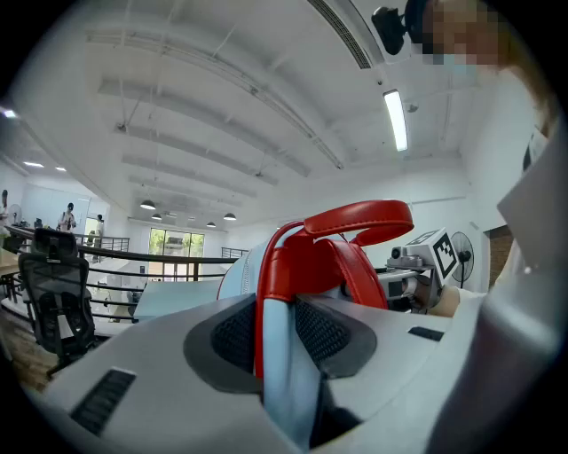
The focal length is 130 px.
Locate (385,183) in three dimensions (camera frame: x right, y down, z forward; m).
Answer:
(2.601, -1.100, 2.824)

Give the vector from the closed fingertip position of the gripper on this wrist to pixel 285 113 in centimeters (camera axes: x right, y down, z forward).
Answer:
(3.6, -208.4, 186.3)

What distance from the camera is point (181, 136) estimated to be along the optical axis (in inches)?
106.06

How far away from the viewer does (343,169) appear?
3665 mm

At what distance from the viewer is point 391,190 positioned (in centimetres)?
271.8

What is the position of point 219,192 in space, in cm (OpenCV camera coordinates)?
(-305.4, -166.8, 602.3)

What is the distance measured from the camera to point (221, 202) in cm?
662.4

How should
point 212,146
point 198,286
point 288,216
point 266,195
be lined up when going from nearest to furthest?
point 198,286 < point 212,146 < point 288,216 < point 266,195

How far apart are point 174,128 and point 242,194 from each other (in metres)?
4.096

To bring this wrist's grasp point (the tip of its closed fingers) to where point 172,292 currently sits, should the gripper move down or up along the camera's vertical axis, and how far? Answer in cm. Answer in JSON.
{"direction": "down", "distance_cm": 55.0}

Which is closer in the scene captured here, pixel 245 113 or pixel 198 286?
pixel 198 286

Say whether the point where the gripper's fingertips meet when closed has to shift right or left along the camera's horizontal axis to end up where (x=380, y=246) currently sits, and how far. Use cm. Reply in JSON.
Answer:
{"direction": "right", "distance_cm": 246.9}

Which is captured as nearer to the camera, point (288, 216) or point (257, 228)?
point (288, 216)

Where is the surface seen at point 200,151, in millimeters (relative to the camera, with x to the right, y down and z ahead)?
(-2490, -2299, 3342)

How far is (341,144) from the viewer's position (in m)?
2.779

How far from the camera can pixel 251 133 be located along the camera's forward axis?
2804 millimetres

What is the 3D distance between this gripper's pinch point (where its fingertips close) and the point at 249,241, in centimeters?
708.3

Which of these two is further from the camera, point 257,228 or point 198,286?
point 257,228

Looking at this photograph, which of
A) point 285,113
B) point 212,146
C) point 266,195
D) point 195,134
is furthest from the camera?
point 266,195

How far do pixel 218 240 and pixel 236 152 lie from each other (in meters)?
6.085

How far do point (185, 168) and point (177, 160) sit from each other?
0.561 meters

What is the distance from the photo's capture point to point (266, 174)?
16.082ft

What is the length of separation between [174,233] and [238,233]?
3866mm

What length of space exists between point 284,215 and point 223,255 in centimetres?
542.0

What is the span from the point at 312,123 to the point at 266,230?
4696 millimetres

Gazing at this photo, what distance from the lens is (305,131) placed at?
93.51 inches

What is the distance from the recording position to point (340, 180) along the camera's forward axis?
3748mm
